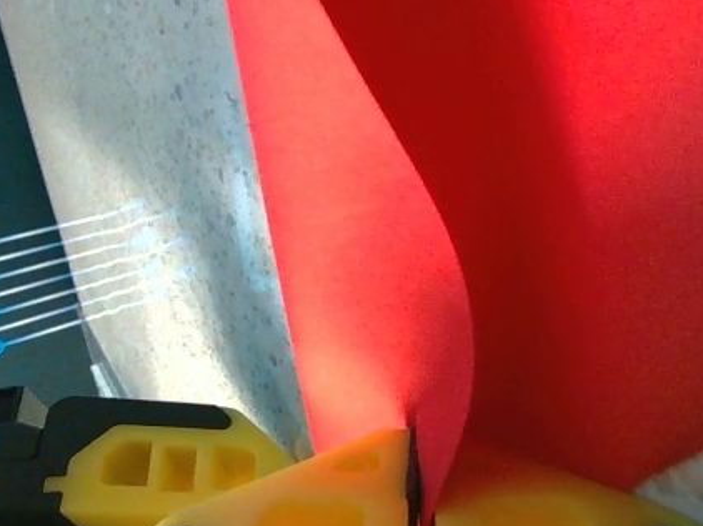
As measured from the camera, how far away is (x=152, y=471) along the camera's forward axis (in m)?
0.150

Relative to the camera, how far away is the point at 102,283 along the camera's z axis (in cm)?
46.9

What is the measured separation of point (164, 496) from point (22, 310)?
0.651 meters

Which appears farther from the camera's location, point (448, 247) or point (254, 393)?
point (254, 393)

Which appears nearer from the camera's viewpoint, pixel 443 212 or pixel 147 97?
pixel 443 212

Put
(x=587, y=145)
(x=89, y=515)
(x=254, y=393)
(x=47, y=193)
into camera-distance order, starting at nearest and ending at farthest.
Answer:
(x=587, y=145) → (x=89, y=515) → (x=254, y=393) → (x=47, y=193)

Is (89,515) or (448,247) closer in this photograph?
(448,247)

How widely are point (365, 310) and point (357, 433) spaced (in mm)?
24

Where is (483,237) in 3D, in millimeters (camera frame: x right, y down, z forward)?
(16, -3, 77)

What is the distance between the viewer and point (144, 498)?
0.478ft

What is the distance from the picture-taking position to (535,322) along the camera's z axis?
2.91 inches

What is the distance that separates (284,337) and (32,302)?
65.1 cm

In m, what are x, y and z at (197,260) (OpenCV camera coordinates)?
(-0.048, -0.001, 0.210)

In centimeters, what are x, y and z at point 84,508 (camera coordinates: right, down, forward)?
(-5.4, 5.0, 14.1)

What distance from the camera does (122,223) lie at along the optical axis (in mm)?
317

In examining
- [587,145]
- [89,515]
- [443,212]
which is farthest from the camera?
[89,515]

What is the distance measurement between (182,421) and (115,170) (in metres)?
0.169

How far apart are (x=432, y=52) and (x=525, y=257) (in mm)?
26

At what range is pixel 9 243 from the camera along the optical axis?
27.43 inches

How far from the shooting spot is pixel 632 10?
5.2 centimetres

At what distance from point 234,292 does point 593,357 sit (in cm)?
12.9

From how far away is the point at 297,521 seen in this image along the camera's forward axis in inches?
2.88

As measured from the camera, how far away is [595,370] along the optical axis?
68 mm
